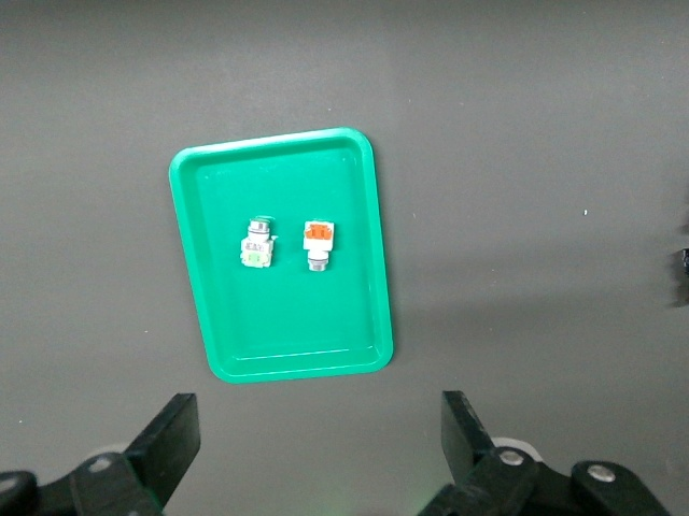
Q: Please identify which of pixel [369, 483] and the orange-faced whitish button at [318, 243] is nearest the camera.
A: The orange-faced whitish button at [318, 243]
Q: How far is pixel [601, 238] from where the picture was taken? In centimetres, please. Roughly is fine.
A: About 56 cm
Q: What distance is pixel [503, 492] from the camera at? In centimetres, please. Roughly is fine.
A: About 9 cm
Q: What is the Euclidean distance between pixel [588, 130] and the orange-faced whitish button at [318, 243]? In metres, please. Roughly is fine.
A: About 0.37 m
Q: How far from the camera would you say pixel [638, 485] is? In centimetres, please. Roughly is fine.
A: About 9 cm
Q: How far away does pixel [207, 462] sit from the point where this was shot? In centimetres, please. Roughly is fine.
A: About 68 cm
